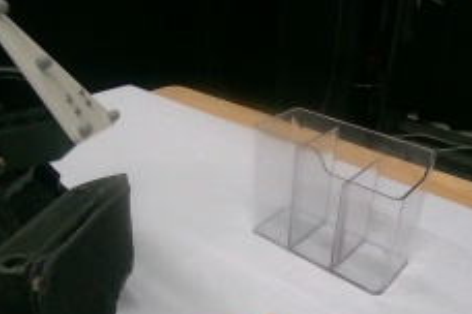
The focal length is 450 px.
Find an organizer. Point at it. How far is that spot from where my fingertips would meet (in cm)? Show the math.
Where the fingertips would meet: at (301, 205), depth: about 11.2 cm
Organizer: at (342, 180), depth: about 31.6 cm
Forward = object depth - fingertip depth = 31.6 - 11.2 = 20.4 cm
Right of the fingertips: about 4.5 cm
Down from the fingertips: about -0.5 cm
Total distance = sqrt(forward^2 + right^2 + down^2) = sqrt(20.4^2 + 4.5^2 + (-0.5)^2) = 20.9 cm
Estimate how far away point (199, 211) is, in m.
0.43
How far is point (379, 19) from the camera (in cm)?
185.9
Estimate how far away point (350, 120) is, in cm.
179.8
